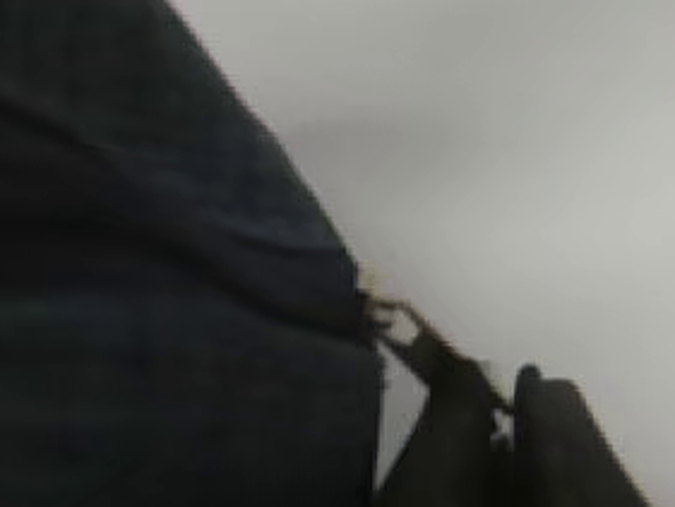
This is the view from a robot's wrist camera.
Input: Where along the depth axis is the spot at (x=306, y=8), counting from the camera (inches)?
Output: 11.4
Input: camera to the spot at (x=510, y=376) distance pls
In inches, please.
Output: 9.7
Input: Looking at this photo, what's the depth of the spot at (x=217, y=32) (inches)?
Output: 11.3
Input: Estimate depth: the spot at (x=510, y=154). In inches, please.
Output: 10.7
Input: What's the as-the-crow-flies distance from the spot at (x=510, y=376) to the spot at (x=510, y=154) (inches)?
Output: 2.1
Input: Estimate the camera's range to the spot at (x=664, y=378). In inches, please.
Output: 9.7
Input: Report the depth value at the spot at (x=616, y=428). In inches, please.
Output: 9.5
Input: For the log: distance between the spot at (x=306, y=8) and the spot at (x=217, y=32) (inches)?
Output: 0.9
